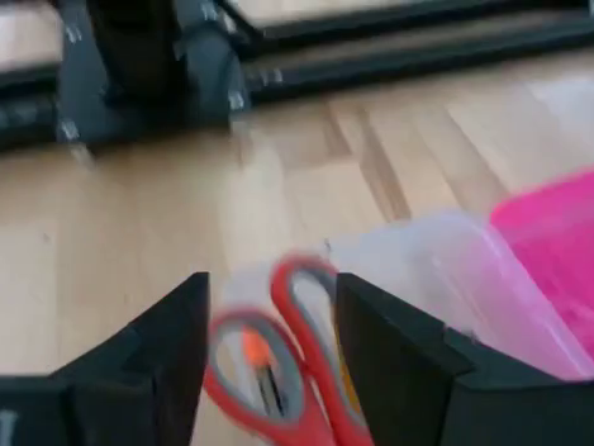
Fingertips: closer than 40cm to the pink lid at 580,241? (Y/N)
Y
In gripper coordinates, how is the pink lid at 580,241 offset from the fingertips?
16.5cm to the right, 2.3cm down and 9.8cm forward
